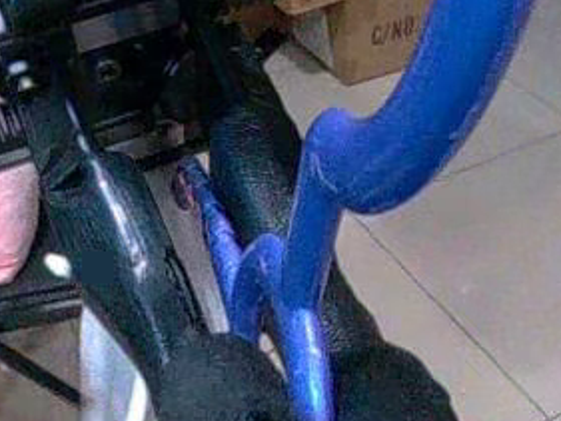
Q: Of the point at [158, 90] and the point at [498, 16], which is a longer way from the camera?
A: The point at [158, 90]
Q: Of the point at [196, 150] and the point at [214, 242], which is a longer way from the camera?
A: The point at [196, 150]
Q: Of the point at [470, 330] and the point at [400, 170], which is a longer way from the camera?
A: The point at [470, 330]
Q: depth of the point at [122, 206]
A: 131 millimetres
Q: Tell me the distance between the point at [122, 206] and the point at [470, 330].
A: 1108 millimetres
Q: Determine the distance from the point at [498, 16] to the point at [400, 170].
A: 13 millimetres
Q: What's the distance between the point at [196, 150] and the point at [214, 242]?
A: 32 millimetres
